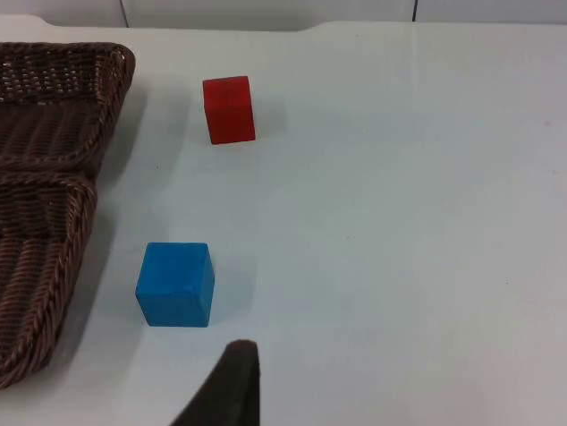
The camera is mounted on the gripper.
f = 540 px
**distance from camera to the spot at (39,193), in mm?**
470

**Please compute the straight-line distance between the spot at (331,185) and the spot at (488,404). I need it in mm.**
244

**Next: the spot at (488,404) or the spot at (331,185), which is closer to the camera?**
spot at (488,404)

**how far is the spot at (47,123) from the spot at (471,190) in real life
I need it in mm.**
447

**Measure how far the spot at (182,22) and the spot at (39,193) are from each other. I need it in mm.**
400

